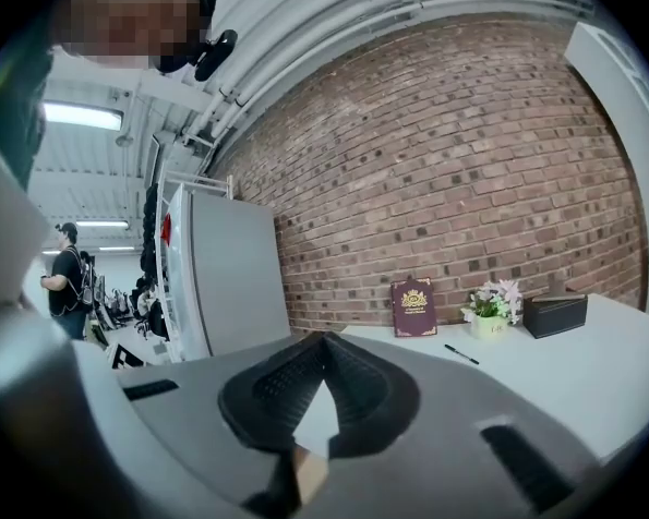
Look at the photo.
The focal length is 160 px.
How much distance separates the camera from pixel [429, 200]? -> 23.4 inches
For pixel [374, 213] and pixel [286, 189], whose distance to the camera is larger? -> pixel [286, 189]
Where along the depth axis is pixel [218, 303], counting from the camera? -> 25.7 inches
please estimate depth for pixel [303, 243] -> 38.3 inches
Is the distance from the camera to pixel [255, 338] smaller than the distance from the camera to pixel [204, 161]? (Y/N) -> Y
